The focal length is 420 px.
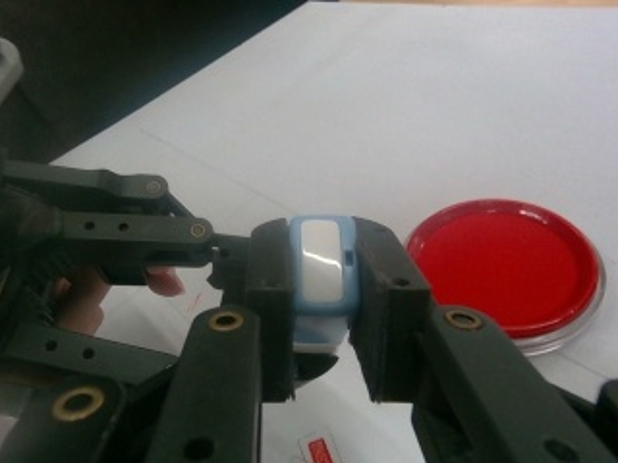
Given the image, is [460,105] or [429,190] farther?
[460,105]

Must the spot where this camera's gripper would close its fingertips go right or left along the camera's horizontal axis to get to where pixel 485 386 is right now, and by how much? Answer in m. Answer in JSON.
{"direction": "right", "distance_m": 0.020}

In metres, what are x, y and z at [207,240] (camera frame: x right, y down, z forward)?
(-0.033, 0.003, 0.134)

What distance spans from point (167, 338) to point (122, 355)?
12.1cm

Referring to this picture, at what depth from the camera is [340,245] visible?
0.266 feet

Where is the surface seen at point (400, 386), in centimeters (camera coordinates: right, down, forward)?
(1.5, 2.6, 7.0)

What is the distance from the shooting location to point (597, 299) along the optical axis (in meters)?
0.167

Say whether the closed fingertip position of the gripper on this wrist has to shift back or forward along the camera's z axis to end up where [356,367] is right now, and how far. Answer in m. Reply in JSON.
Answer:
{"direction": "forward", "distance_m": 0.071}

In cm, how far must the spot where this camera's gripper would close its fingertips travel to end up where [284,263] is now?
4.0

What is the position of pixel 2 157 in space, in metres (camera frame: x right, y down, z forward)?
(-0.073, -0.018, 0.095)

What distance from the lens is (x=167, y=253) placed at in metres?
0.137

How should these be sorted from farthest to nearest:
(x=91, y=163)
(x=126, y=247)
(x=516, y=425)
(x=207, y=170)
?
1. (x=91, y=163)
2. (x=207, y=170)
3. (x=126, y=247)
4. (x=516, y=425)

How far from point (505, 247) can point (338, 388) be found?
3.81 inches

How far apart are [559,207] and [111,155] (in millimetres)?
356

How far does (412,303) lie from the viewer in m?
0.067

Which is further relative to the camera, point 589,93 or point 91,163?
point 91,163

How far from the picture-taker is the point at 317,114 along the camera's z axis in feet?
1.125

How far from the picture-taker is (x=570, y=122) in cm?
26.0

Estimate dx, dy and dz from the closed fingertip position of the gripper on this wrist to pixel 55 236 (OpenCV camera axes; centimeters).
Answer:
(-7.6, -0.5, 0.6)

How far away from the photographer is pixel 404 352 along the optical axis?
68mm

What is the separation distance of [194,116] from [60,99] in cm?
75.6

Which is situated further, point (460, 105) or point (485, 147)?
point (460, 105)

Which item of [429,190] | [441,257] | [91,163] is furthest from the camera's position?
[91,163]

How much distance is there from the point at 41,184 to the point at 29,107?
1010 millimetres

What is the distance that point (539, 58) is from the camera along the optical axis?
31.7 cm

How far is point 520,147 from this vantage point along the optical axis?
0.256m

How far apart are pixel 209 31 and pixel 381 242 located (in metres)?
1.176
